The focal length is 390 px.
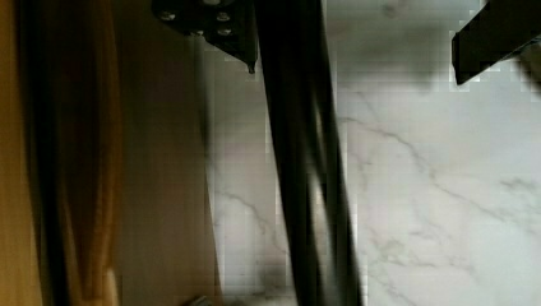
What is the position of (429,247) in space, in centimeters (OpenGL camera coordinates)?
(7.6, -5.0, -19.7)

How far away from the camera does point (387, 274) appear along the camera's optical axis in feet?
0.654

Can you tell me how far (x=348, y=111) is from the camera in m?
0.201

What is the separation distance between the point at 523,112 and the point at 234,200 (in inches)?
5.93

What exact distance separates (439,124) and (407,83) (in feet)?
0.084

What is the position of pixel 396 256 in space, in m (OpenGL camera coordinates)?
(0.060, -0.054, -0.199)

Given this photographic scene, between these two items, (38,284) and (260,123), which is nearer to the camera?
(38,284)

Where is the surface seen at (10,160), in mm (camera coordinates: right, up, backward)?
(-55, -2, -81)

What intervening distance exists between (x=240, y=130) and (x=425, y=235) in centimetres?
10.8

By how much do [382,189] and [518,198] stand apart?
0.065 m

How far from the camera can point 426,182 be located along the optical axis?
0.648 ft

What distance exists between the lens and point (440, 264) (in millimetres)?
197

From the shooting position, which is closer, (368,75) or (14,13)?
(14,13)

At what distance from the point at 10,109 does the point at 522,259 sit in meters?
0.217

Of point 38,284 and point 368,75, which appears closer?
point 38,284

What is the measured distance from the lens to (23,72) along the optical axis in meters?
0.085

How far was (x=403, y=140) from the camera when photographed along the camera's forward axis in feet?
0.651

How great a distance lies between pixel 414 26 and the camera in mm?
197

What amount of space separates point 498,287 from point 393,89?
110mm

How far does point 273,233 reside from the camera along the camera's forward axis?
206mm

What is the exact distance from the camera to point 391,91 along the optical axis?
19.9 cm
